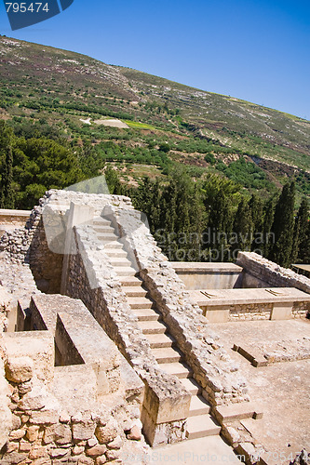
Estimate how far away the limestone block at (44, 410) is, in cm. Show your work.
Opposite edges: (42, 394), (42, 424)
Actual size: about 22.3 cm
Apparent size = 424 - 394 = 30 px
Focal length: about 370 px
Distance = focal length * actual size / apparent size = 370 * 22.3 / 30 = 275.0 cm
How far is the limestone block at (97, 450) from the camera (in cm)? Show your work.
Opposite edges: (86, 455), (106, 446)
Actual size: about 17.7 cm
Apparent size = sqrt((106 - 86)^2 + (455 - 446)^2) = 22 px
Distance = focal length * actual size / apparent size = 370 * 17.7 / 22 = 297.7 cm
